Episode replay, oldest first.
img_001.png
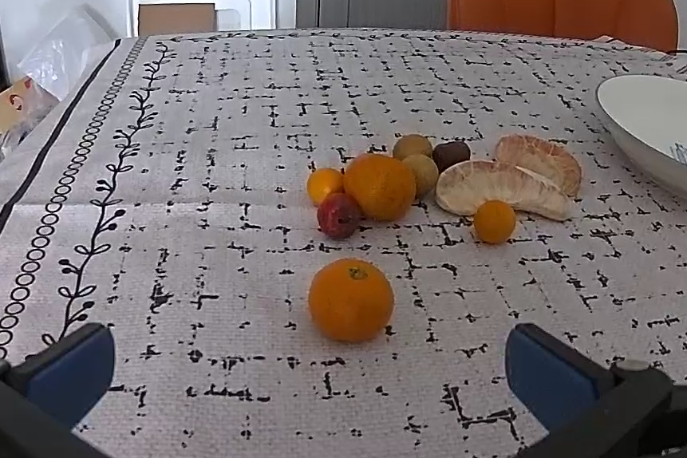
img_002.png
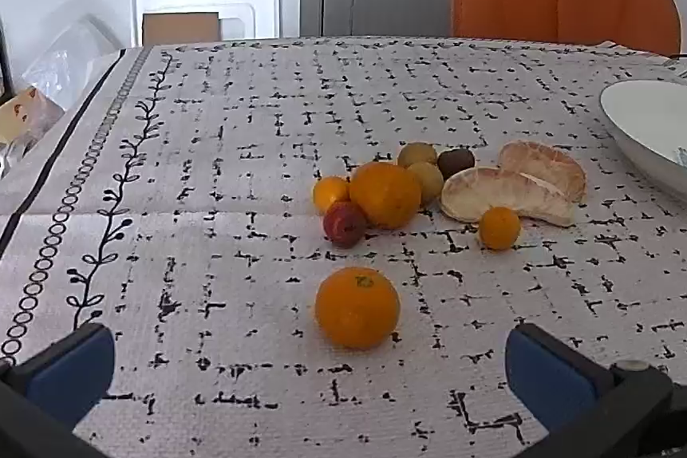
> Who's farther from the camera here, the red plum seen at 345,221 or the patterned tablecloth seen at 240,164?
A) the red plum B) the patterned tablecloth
B
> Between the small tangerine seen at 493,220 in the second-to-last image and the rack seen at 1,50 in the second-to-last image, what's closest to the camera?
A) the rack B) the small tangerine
B
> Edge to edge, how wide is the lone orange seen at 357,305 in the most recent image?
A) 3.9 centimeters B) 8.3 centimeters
A
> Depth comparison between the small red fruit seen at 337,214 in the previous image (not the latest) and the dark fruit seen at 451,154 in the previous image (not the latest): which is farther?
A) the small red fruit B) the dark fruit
B
